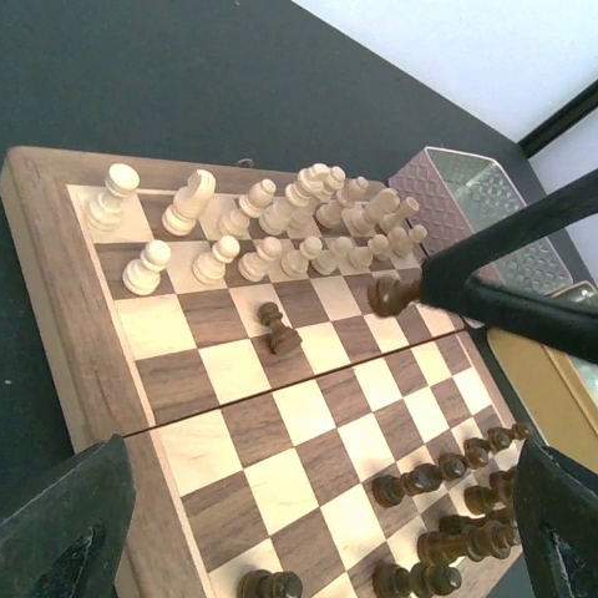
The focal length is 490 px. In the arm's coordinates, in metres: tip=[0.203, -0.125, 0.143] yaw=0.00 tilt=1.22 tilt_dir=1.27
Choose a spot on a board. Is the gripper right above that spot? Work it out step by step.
Board: at (263, 479)
Spot straight below the gripper: (120, 559)
Error right in the picture ≈ 0.054 m
Error up in the picture ≈ 0.039 m
Picture right, in the arm's axes = (cos(yaw), sin(yaw)) = (cos(0.00), sin(0.00)) = (1.000, 0.000)
Picture up, in the arm's axes = (-sin(yaw), cos(yaw)) = (0.000, 1.000)
Move = error right × picture right + error up × picture up = 0.054 × (1.000, 0.000) + 0.039 × (0.000, 1.000) = (0.054, 0.039) m
Target = tip + move = (0.203, -0.125) + (0.054, 0.039) = (0.257, -0.086) m
Distance to move = √(0.054² + 0.039²) = 0.067 m
Lined up (within 0.02 m)? 0.067 ≥ 0.02, so no
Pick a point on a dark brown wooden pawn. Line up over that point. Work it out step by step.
Dark brown wooden pawn: at (285, 339)
Spot straight below the gripper: (120, 559)
Error right in the picture ≈ 0.054 m
Error up in the picture ≈ 0.108 m
Picture right, in the arm's axes = (cos(yaw), sin(yaw)) = (cos(0.00), sin(0.00)) = (1.000, 0.000)
Picture up, in the arm's axes = (-sin(yaw), cos(yaw)) = (0.000, 1.000)
Move = error right × picture right + error up × picture up = 0.054 × (1.000, 0.000) + 0.108 × (0.000, 1.000) = (0.054, 0.108) m
Target = tip + move = (0.203, -0.125) + (0.054, 0.108) = (0.257, -0.017) m
Distance to move = √(0.054² + 0.108²) = 0.121 m
Lined up before the move (within 0.02 m)? 0.121 ≥ 0.02, so no
